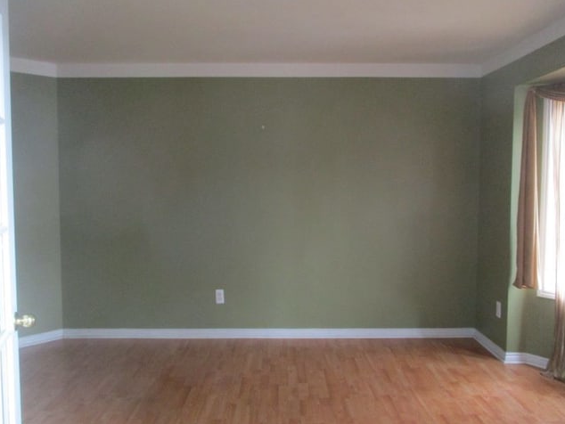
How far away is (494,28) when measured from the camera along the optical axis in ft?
9.74

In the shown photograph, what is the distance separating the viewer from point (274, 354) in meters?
3.68

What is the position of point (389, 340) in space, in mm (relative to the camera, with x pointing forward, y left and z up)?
(3998, -963, -1155)

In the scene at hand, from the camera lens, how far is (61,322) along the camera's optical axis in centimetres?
408

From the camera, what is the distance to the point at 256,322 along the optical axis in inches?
160

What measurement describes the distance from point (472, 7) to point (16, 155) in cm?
367

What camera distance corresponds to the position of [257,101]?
13.0 feet

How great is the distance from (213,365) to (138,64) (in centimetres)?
264

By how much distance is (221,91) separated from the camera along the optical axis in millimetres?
3958

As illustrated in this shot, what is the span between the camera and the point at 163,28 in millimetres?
2982

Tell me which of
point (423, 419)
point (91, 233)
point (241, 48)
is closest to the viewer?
point (423, 419)

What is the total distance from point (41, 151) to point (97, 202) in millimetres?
643

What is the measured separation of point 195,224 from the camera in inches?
158

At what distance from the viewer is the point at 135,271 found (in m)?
4.05

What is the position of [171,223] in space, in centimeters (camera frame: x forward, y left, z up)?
(403, 100, -10)

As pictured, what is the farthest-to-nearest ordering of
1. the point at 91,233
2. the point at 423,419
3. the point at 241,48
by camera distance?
the point at 91,233 > the point at 241,48 > the point at 423,419

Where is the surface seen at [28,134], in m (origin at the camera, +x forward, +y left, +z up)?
(3.86, 2.20, 0.67)

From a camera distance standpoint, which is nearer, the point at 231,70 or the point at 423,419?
the point at 423,419

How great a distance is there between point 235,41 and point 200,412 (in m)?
2.55

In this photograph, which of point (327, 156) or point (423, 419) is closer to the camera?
point (423, 419)

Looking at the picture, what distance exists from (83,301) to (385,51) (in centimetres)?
340

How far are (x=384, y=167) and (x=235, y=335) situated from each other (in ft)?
6.64

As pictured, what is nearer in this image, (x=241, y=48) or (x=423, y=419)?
(x=423, y=419)
